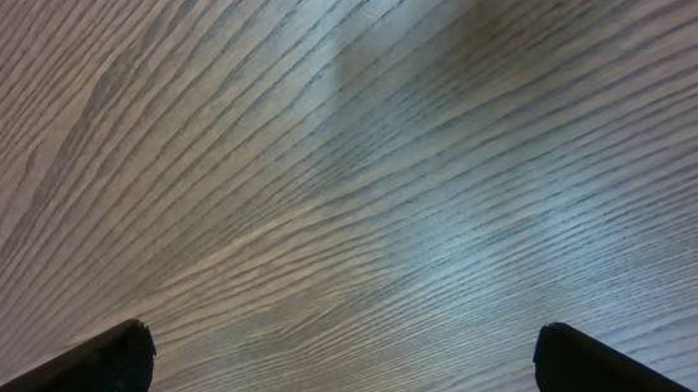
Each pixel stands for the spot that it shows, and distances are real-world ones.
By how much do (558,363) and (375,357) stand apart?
0.216 meters

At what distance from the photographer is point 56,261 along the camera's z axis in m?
0.301

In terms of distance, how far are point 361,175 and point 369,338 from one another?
12.2 centimetres

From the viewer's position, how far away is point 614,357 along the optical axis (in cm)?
7.3

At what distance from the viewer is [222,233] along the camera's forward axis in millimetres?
258

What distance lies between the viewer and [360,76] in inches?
7.69

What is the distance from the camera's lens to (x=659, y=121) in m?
0.180

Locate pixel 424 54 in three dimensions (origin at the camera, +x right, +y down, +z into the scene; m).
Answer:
(0.034, -0.064, 0.185)

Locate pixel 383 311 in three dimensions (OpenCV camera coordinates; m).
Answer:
(0.022, 0.075, 0.264)

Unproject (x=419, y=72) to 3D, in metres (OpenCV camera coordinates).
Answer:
(0.033, -0.057, 0.190)

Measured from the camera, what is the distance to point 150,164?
242 millimetres

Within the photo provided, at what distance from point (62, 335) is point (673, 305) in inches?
17.52

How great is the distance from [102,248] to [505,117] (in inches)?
10.82

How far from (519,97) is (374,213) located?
0.310 feet

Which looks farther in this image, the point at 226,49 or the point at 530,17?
the point at 226,49

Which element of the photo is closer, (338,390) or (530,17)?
(530,17)

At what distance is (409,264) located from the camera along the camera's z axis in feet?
0.795

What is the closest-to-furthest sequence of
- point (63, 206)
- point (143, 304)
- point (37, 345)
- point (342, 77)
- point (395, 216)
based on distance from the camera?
point (342, 77) < point (395, 216) < point (63, 206) < point (143, 304) < point (37, 345)

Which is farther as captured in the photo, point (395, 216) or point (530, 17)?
point (395, 216)

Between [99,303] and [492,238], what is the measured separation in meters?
0.295

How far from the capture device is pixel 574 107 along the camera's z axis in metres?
0.184

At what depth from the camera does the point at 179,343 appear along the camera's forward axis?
0.320m

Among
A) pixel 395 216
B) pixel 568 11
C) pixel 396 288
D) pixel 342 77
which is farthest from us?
pixel 396 288
